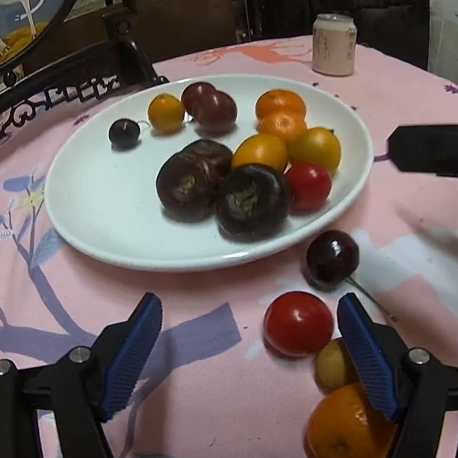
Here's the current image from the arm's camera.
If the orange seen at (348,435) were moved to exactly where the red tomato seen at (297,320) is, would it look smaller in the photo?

yes

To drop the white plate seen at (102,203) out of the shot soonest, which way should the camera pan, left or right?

right

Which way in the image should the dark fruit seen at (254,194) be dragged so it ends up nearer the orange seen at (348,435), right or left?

right

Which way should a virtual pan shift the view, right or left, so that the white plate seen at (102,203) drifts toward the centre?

left

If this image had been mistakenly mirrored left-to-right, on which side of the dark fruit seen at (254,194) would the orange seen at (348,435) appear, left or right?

left

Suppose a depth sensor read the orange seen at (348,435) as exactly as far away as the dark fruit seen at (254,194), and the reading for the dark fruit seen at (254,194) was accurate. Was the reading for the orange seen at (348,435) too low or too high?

too high

